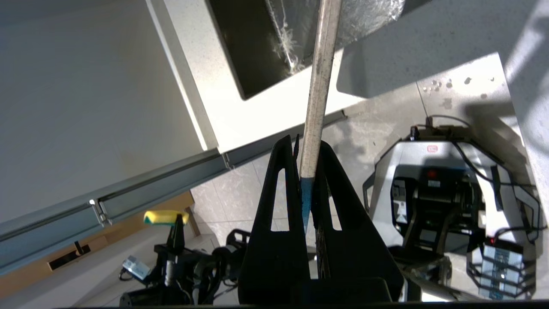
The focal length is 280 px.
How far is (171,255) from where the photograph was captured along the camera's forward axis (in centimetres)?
60.8

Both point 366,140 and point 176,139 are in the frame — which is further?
point 366,140

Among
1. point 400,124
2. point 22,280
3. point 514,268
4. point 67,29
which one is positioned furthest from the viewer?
point 22,280

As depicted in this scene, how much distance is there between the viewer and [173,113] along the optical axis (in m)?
0.781

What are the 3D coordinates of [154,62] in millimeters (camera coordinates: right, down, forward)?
(-338, -263, 766)

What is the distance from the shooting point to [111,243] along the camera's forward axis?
2.419m

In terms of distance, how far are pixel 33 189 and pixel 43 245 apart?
123mm

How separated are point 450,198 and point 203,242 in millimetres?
2457

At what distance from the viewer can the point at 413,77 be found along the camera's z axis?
17.23 inches

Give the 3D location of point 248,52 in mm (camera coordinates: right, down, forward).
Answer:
(-76, -296, 780)

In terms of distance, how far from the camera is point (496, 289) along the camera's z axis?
932 mm

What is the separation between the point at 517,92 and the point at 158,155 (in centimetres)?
73.6

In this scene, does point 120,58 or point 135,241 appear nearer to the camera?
point 120,58

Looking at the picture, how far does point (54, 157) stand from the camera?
574 millimetres

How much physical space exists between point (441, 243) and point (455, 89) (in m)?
0.607

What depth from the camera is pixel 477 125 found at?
1.057 meters

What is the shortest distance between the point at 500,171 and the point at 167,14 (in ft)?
3.721

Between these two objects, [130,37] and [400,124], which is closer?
[130,37]

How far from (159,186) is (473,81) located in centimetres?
118.3

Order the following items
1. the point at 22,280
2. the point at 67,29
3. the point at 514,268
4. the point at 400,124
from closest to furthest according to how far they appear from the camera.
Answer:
1. the point at 67,29
2. the point at 514,268
3. the point at 400,124
4. the point at 22,280

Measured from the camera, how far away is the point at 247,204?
2.398 meters

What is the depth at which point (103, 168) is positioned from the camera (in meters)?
0.635

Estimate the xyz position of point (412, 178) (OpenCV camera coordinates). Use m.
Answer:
(0.548, 0.085, 1.095)
